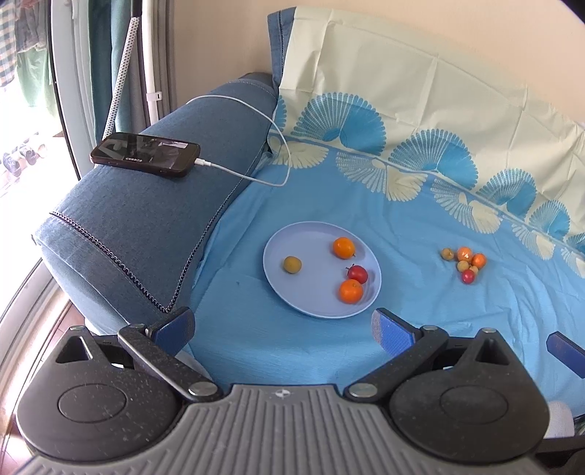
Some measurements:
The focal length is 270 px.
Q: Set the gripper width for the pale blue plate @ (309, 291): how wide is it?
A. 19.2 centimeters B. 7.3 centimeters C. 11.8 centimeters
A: A.
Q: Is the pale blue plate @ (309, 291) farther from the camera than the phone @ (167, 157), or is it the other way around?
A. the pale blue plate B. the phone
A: A.
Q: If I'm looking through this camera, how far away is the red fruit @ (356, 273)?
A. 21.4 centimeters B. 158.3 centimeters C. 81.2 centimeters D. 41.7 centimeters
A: D.
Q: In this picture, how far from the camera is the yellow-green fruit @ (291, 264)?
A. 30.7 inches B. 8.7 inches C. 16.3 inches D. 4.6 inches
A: C.
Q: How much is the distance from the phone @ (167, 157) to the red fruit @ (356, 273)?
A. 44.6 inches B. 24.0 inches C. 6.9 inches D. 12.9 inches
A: D.
